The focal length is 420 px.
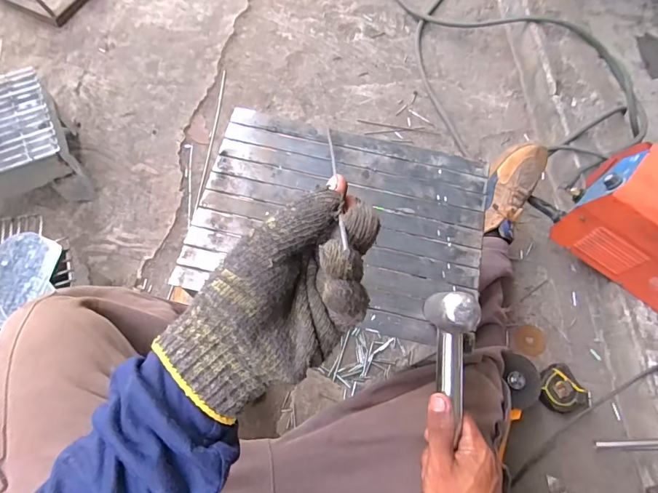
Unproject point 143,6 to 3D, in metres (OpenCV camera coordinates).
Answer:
(-0.524, -0.679, 1.179)

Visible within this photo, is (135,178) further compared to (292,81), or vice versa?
(292,81)

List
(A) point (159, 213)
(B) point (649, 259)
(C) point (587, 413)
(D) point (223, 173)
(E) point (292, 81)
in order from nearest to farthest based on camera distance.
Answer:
(D) point (223, 173) < (B) point (649, 259) < (C) point (587, 413) < (A) point (159, 213) < (E) point (292, 81)

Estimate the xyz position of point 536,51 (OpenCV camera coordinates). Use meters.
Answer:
(0.510, -0.482, 1.027)

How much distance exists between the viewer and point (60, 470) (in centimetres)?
22.7

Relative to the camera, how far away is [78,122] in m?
1.01

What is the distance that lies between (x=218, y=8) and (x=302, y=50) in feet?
0.94

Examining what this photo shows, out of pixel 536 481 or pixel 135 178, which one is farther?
pixel 135 178

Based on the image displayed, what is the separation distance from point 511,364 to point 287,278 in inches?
24.98

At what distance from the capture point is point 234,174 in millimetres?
526

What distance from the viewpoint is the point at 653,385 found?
73.4cm

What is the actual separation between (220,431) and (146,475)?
4.3cm

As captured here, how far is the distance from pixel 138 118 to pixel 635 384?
1208mm

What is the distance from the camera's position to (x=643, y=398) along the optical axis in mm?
746

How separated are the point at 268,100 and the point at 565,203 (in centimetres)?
74.6

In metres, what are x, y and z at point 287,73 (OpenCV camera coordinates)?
(-0.108, -0.455, 1.097)

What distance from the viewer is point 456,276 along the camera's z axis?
1.597 feet

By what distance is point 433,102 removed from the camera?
1.07 metres

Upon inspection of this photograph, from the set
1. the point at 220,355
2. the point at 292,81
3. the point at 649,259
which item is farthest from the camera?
the point at 292,81

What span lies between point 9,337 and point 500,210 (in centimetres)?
75.3

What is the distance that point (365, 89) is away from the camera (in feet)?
3.55

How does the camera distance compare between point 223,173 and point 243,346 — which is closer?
point 243,346

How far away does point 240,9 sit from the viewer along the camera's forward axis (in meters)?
1.18
